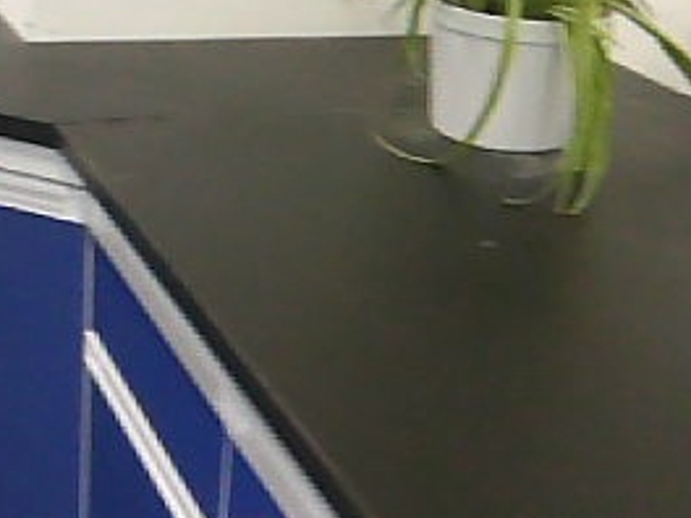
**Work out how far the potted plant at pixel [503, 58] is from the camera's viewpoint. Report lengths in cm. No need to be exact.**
115 centimeters

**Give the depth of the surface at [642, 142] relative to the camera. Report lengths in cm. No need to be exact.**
130 centimeters

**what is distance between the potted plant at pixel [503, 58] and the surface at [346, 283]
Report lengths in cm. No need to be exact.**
33 centimeters

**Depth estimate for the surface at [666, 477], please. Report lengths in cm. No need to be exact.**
71 centimeters

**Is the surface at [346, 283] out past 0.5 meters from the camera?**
Yes

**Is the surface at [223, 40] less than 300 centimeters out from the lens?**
Yes

